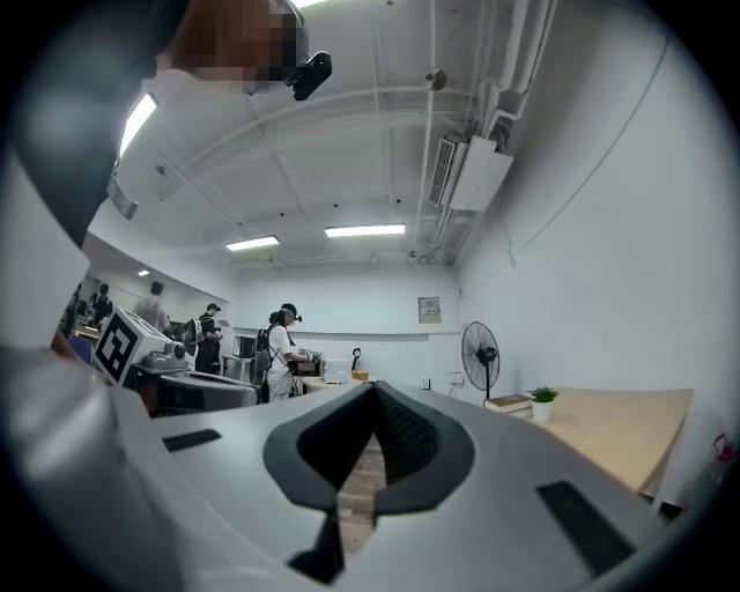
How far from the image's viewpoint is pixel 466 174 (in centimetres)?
151.2

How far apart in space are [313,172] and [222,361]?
172.68 inches

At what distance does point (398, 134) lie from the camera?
5.414 ft

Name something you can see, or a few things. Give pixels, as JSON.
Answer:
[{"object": "table", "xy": [613, 428]}]

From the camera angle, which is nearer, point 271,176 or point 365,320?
point 271,176

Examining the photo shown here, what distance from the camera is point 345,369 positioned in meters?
1.762

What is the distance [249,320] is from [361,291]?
2.885m

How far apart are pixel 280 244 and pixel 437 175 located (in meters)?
3.315

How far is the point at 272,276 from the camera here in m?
4.031

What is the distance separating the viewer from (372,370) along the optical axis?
3286 millimetres

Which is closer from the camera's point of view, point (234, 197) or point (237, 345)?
point (234, 197)

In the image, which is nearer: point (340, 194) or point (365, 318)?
point (340, 194)

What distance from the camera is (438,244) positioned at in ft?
10.126

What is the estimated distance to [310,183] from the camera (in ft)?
7.616

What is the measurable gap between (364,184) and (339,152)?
60.9cm

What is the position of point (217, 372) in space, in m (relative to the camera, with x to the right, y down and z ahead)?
(-3.763, 1.865, 3.241)

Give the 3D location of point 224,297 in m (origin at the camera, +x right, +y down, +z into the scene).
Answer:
(-3.725, 0.029, 3.656)

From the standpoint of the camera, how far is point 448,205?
205.0 centimetres
